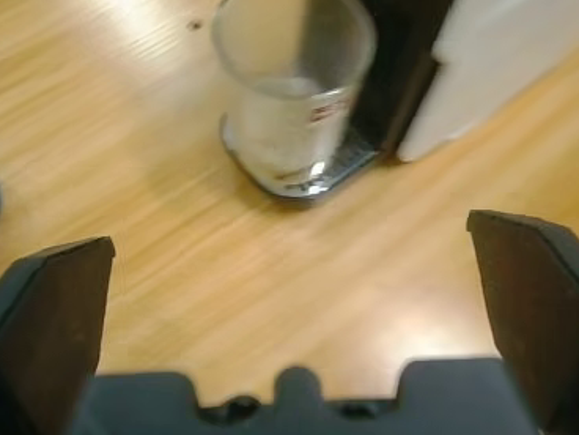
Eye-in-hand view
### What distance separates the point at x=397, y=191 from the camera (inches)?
12.5 inches.

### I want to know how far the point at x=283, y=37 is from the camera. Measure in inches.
10.5 inches.

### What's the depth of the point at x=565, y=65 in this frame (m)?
0.381 meters.

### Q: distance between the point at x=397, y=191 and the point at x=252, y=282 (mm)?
116 millimeters.

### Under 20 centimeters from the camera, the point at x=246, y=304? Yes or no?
No.

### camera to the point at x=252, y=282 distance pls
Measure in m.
0.281 meters.

